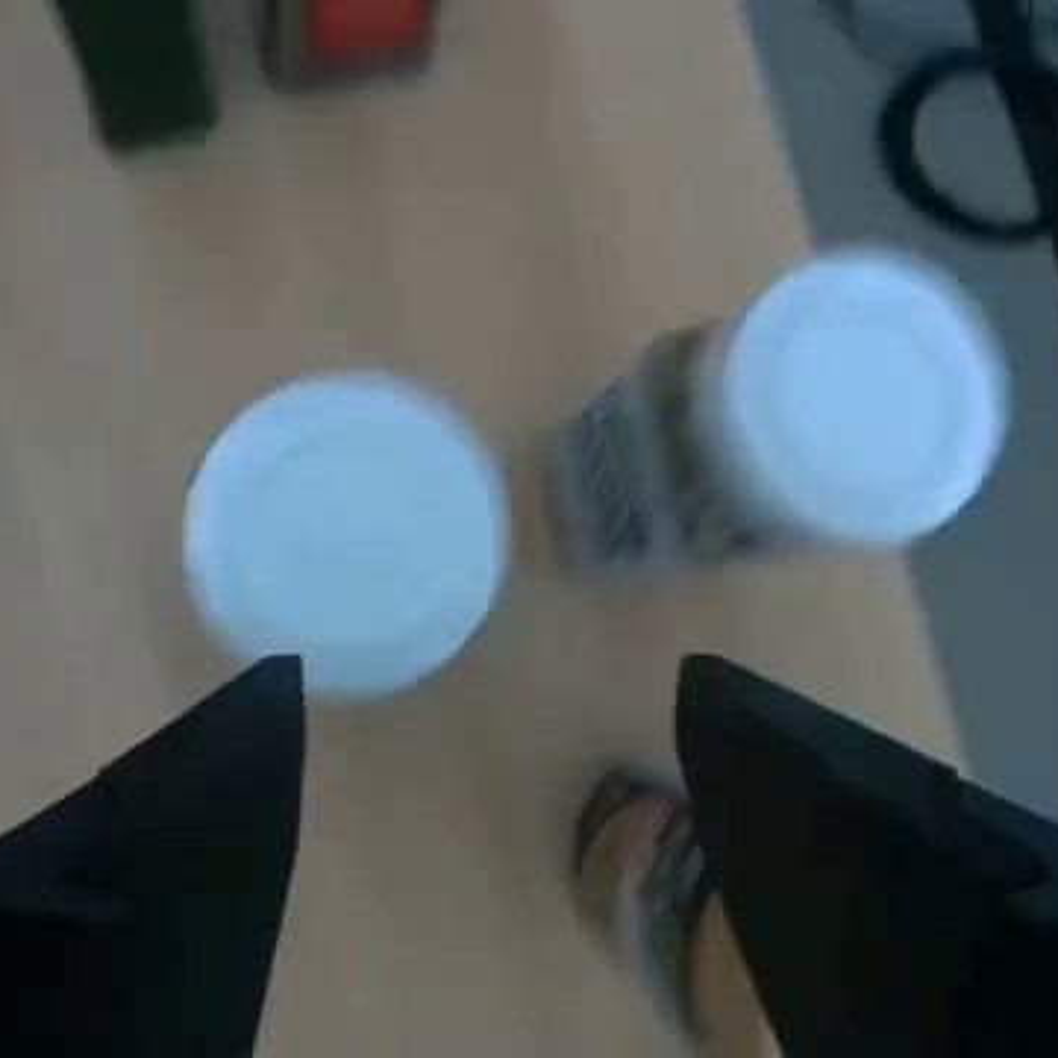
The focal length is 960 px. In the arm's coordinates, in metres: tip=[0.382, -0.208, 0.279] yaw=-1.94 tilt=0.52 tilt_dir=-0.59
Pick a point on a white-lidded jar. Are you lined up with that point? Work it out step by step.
White-lidded jar: at (800, 424)
Going straight down, the gripper lands at: (451, 691)
Offset right in the picture ≈ 0.053 m
Offset up in the picture ≈ 0.040 m
Picture right, in the arm's axes = (cos(yaw), sin(yaw)) = (cos(-1.94), sin(-1.94)) = (-0.361, -0.933)
Picture up, in the arm's axes = (-sin(yaw), cos(yaw)) = (0.933, -0.361)
Move = offset right × picture right + offset up × picture up = 0.053 × (-0.361, -0.933) + 0.040 × (0.933, -0.361) = (0.018, -0.064) m
Goal = tip + move = (0.382, -0.208) + (0.018, -0.064) = (0.400, -0.272) m
Distance to move = √(0.018² + (-0.064)²) = 0.066 m
Lined up (within 0.02 m)? 0.066 ≥ 0.02, so no
